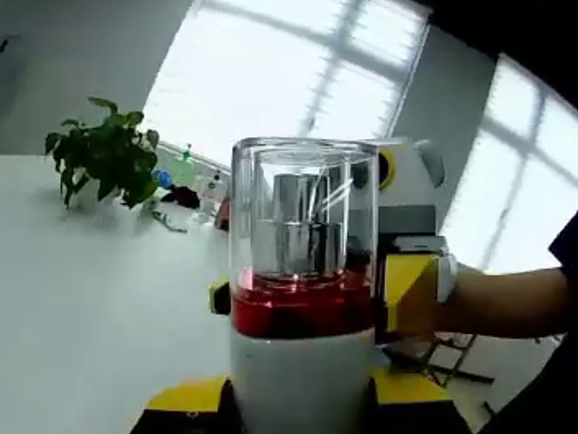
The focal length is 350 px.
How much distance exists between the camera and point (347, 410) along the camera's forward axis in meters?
0.082

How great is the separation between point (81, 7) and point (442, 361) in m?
4.396

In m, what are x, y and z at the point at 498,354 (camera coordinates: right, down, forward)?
(1.977, 1.304, 2.649)

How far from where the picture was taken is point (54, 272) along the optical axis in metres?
0.559

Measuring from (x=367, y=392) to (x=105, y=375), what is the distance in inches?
17.33

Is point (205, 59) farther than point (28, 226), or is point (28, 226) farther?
point (205, 59)

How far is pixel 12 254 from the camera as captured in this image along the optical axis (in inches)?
20.63

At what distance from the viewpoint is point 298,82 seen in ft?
7.952

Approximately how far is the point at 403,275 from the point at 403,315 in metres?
0.014

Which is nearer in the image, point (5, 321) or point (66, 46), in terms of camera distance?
point (5, 321)

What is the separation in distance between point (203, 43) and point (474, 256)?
2.769 metres

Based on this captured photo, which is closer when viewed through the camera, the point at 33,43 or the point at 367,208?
the point at 367,208

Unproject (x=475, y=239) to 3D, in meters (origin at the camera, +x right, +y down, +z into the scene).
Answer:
(1.551, 0.192, 2.580)

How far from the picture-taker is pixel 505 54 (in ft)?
7.565

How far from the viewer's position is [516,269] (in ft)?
8.629

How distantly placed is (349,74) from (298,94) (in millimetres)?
418

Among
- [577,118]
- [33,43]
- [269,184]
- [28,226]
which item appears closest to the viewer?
[269,184]

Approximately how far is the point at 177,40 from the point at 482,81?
246.0 cm

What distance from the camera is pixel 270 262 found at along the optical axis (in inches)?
3.16

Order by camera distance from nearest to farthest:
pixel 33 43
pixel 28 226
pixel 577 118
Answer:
pixel 28 226, pixel 33 43, pixel 577 118

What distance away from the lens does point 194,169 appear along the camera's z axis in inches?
70.84

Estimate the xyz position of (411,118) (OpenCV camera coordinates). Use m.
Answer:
(0.928, -0.742, 2.430)

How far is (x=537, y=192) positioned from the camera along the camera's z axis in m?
2.527
